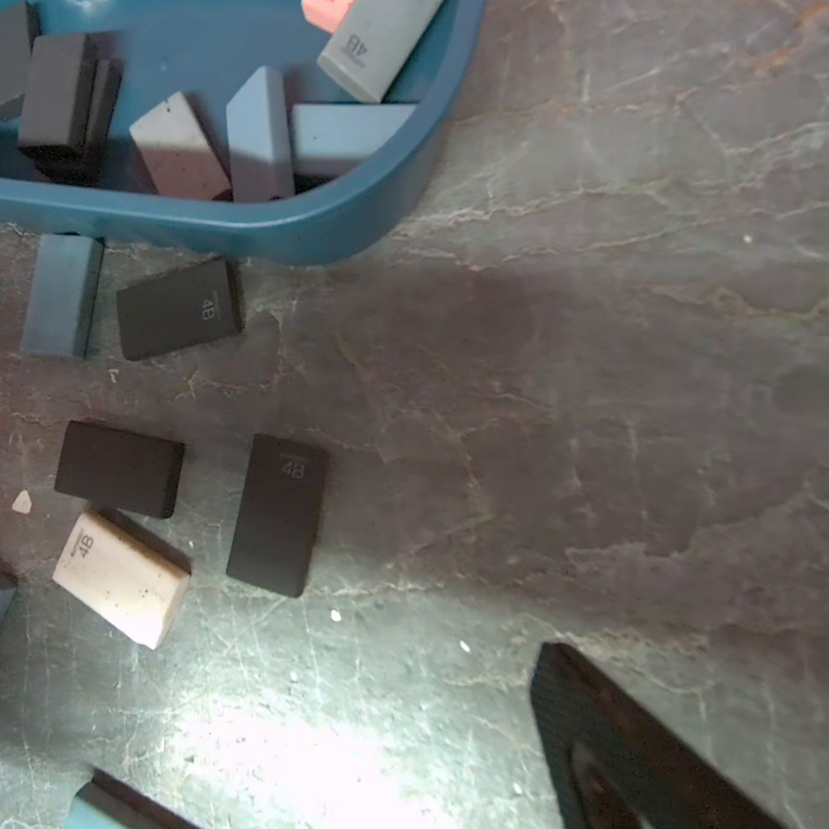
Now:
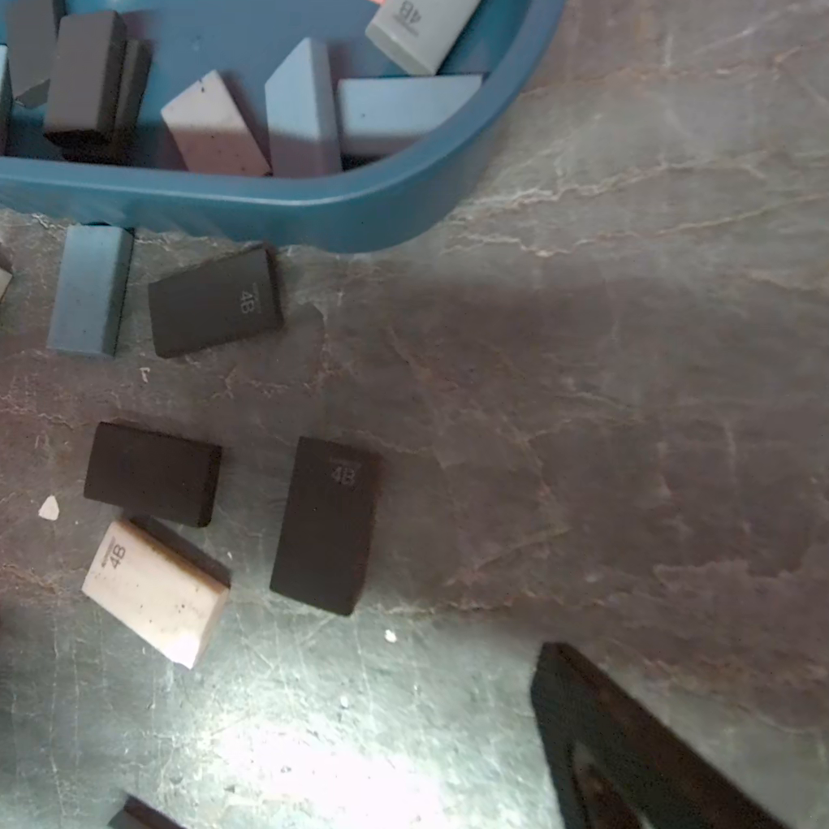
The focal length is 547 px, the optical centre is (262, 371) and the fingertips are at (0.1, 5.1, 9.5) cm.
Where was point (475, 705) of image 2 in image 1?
[410, 677]
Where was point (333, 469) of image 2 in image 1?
[284, 464]
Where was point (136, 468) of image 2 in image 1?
[104, 463]
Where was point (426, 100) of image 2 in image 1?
[370, 126]
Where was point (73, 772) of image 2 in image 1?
[43, 749]
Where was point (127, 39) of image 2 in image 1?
[97, 59]
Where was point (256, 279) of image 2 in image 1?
[217, 288]
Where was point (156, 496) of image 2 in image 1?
[122, 490]
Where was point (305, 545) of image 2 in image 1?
[259, 534]
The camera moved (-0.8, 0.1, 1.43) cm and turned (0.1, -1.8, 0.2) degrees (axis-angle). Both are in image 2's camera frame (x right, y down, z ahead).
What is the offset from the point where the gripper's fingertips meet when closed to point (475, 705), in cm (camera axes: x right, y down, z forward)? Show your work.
In image 1: (410, 677)
Lens distortion: small
Corrected for the turn = (410, 677) rotated by (-0.1, 1.8, -0.2) degrees = (430, 680)
Parallax in x = 430 - 475 = -45 px
Pixels from centre = 430 - 262 = 168 px
Depth = (focal length * move right - pixels from centre * move ahead) / parallax = (547 * (-0.8) - 168 * 1.43) / (-45) = (-437.6 - 240.24) / (-45) = -677.84 / (-45) = 15.1 cm
Right of the camera ≈ 5.9 cm
Down from the camera ≈ 8.6 cm
From the fingertips = (right, down, depth) - fingertips = (5.9, 8.6, 15.1) - (0.1, 5.1, 9.5) = (5.8, 3.5, 5.6) cm
Between the fingers? no
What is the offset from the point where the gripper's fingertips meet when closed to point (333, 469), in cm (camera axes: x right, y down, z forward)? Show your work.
In image 1: (284, 464)
Lens distortion: small
Corrected for the turn = (284, 464) rotated by (-0.1, 1.8, -0.2) degrees = (302, 465)
Parallax in x = 302 - 333 = -31 px
Pixels from centre = 302 - 262 = 40 px
Depth = (focal length * move right - pixels from centre * move ahead) / parallax = (547 * (-0.8) - 40 * 1.43) / (-31) = (-437.6 - 57.2) / (-31) = -494.8 / (-31) = 16.0 cm
Right of the camera ≈ 2.1 cm
Down from the camera ≈ 2.7 cm
From the fingertips = (right, down, depth) - fingertips = (2.1, 2.7, 16.0) - (0.1, 5.1, 9.5) = (2.0, -2.4, 6.5) cm
Between the fingers? no
